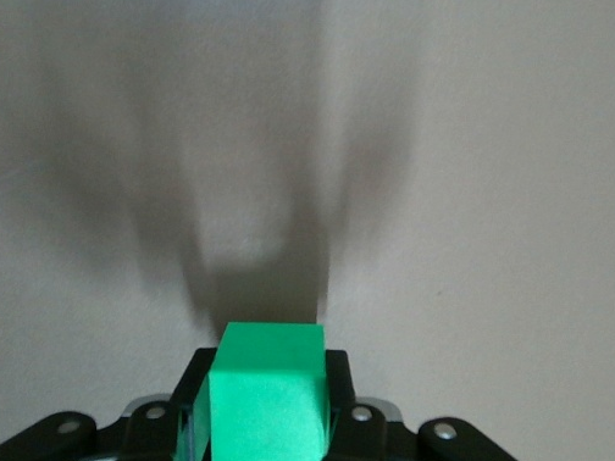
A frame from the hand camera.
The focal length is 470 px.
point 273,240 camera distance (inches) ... 6.8
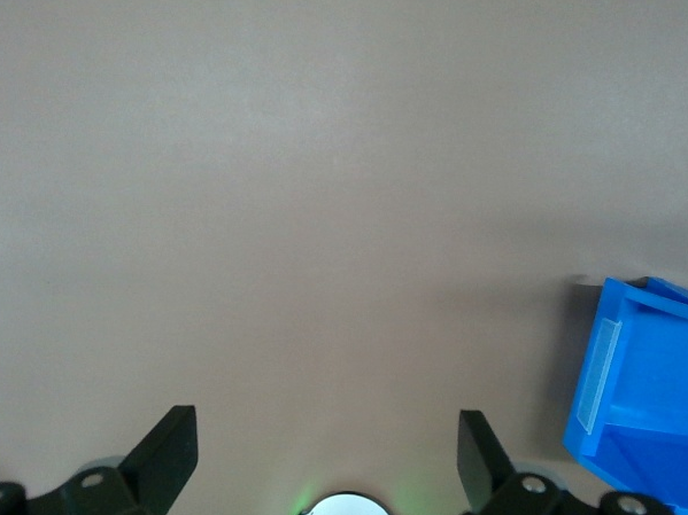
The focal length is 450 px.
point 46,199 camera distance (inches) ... 25.5
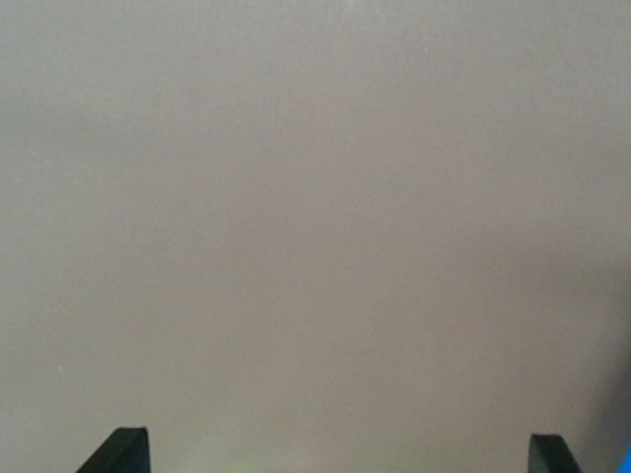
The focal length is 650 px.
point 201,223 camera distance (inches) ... 24.2
